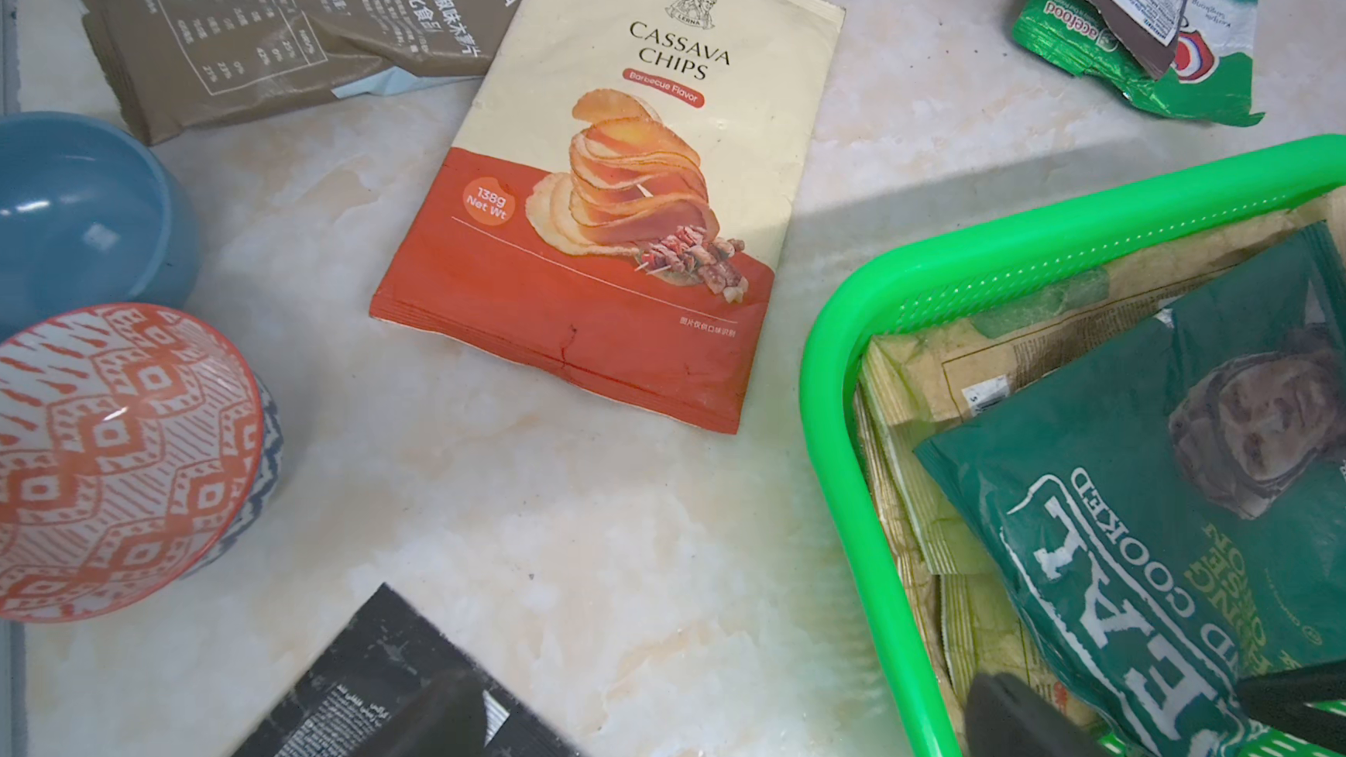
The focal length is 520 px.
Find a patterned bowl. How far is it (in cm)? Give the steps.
Location: (93, 456)
Endpoints: (115, 304), (115, 610)
Span in the image = 610 - 304 = 306 px
Physical span: about 11.4 cm
Distance = focal length * physical span / span in the image = 520 * 11.4 / 306 = 19.4 cm
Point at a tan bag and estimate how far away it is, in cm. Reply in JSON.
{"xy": [1076, 305], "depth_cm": 25.0}
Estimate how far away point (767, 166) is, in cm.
31.6
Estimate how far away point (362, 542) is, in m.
0.249
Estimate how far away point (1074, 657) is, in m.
0.199
